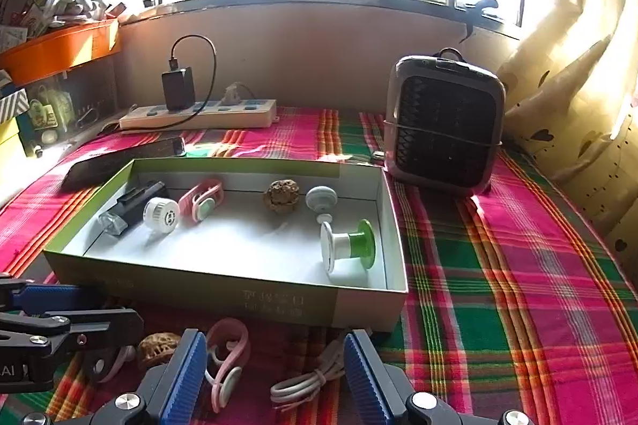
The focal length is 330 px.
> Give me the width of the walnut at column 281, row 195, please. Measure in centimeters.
roughly 2.8 centimetres
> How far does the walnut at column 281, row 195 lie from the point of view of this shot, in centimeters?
roughly 25.6 centimetres
